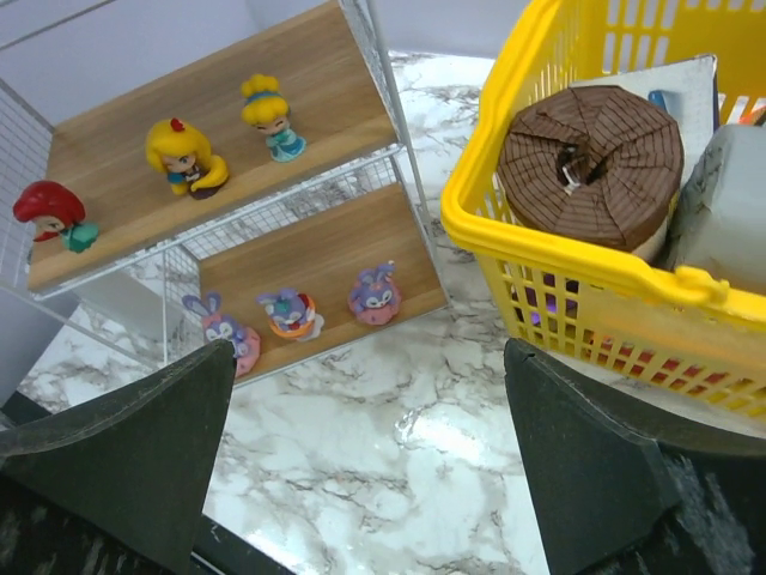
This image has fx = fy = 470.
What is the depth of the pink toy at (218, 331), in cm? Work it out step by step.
Real size ≈ 3.8 cm
Edge pixels: (207, 341), (233, 319)
Size in the image = √((233 - 207)² + (341 - 319)²) = 34 px
Distance = focal length × real size / size in the image = 470 × 3.8 / 34 = 52.5 cm
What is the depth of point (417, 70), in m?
0.73
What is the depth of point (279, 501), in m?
0.47
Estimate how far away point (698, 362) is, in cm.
32.9
